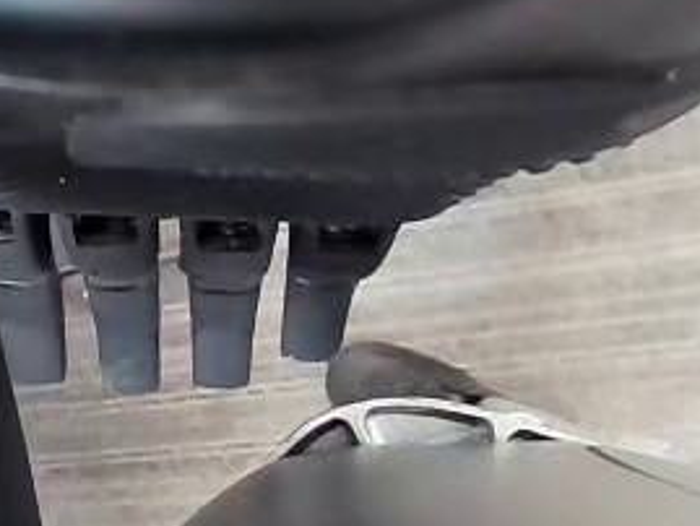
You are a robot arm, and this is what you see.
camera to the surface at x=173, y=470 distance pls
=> From where the picture was taken, the surface at x=173, y=470 is about 61.3 cm away.
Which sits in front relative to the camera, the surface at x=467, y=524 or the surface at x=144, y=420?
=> Between the surface at x=467, y=524 and the surface at x=144, y=420, the one closer to the camera is the surface at x=467, y=524.
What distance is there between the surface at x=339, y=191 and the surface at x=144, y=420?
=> The surface at x=339, y=191 and the surface at x=144, y=420 sit about 58.1 cm from each other.
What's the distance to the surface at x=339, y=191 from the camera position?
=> The scene depth at the surface at x=339, y=191 is 8.1 cm.
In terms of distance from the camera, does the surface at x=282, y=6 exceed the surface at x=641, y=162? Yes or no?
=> No
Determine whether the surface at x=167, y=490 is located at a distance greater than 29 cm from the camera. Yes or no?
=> Yes
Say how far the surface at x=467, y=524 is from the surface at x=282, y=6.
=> Taking depth into account, the surface at x=467, y=524 and the surface at x=282, y=6 are 5.2 cm apart.
